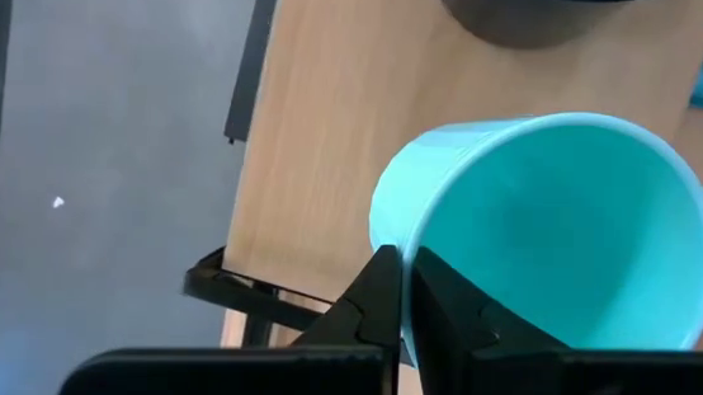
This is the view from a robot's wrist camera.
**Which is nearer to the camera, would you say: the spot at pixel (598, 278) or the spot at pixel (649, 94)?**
The spot at pixel (598, 278)

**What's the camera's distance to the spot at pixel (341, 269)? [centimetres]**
21.6 centimeters

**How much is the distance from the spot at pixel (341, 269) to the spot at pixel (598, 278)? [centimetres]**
12.2 centimeters

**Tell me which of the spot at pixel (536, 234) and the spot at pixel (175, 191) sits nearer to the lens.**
The spot at pixel (536, 234)

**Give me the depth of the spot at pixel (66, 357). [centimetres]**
127.5 centimeters

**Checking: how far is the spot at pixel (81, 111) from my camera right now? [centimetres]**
116.5 centimeters

